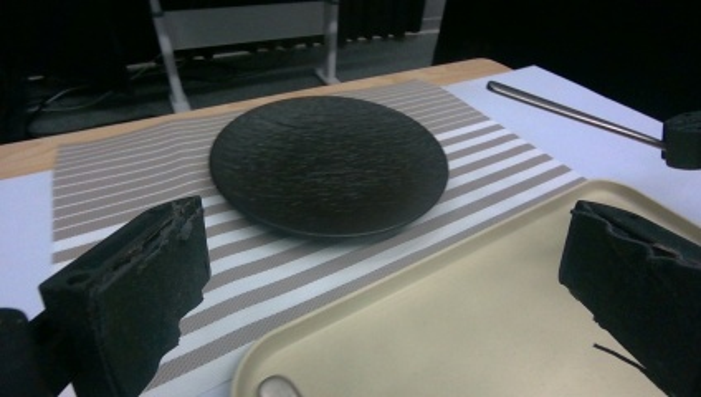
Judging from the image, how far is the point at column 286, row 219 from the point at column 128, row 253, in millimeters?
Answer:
Somewhere around 198 mm.
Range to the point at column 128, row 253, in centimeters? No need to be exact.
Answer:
That's 7 cm.
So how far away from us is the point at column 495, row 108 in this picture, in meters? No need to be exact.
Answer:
Approximately 0.47 m.
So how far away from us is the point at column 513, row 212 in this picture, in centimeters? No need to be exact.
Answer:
Its depth is about 32 cm.
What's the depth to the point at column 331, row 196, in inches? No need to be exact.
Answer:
The depth is 12 in.
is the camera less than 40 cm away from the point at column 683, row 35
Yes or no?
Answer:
No.
